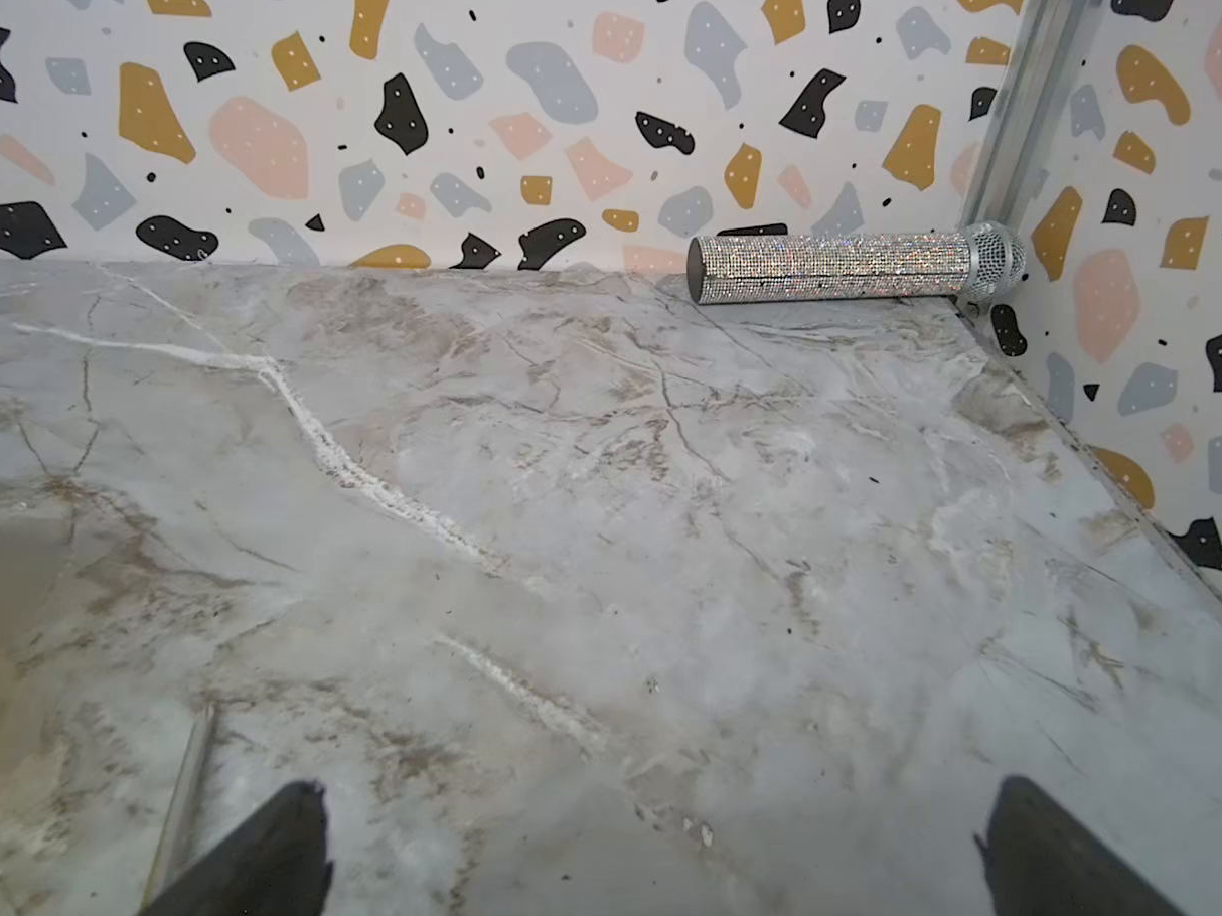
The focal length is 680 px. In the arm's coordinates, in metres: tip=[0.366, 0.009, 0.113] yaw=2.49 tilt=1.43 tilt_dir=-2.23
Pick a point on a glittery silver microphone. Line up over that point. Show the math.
Glittery silver microphone: pixel (965, 264)
Spot straight below the gripper: below the image
Gap right in the image ≈ 0.210 m
Gap up in the image ≈ 0.369 m
Image right, in the arm's axes = (cos(yaw), sin(yaw)) = (cos(2.49), sin(2.49)) = (-0.795, 0.606)
Image up, in the arm's axes = (-sin(yaw), cos(yaw)) = (-0.606, -0.795)
Move = gap right · image right + gap up · image up = 0.210 · (-0.795, 0.606) + 0.369 · (-0.606, -0.795) = (-0.391, -0.166) m
New position = tip + move = (0.366, 0.009) + (-0.391, -0.166) = (-0.025, -0.157) m
Length of the move = √((-0.391)² + (-0.166)²) = 0.425 m
Lined up before moving (within 0.02 m)? 0.425 ≥ 0.02, so no
